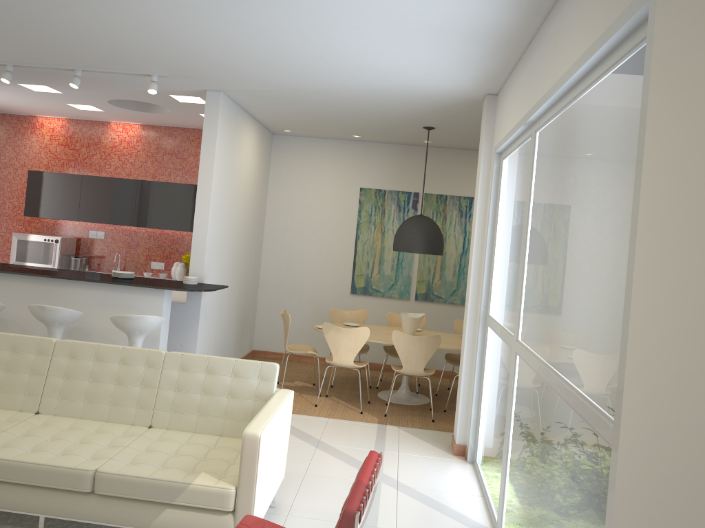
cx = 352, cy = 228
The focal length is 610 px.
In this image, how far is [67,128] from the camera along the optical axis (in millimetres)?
8987

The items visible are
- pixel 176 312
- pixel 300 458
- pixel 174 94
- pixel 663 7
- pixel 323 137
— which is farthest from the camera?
pixel 323 137

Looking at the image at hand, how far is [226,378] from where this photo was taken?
13.4 feet

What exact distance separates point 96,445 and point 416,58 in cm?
338

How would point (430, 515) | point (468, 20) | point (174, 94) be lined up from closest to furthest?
point (468, 20), point (430, 515), point (174, 94)

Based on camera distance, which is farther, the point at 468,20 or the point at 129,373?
the point at 129,373

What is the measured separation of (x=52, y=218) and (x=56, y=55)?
13.8ft

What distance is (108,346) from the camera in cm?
418

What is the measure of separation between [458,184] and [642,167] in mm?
6661

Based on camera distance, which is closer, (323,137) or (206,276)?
(206,276)

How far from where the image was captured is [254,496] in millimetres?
3214

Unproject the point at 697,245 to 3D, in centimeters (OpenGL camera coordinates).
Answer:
(83, -4, -146)

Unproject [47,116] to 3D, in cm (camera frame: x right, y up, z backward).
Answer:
(-452, 165, -903)

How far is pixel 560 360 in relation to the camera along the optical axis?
2823mm

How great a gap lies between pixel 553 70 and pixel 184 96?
4.61 meters

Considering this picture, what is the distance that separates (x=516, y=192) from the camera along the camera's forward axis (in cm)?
436

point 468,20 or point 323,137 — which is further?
point 323,137

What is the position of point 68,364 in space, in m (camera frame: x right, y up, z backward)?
(-1.94, -0.93, -4.16)

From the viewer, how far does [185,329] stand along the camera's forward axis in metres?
6.22

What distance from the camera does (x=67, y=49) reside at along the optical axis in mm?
5220

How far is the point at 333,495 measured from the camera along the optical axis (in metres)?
4.28

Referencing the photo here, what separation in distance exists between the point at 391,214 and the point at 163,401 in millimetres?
5017

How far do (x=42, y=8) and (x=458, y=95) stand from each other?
3.40 metres
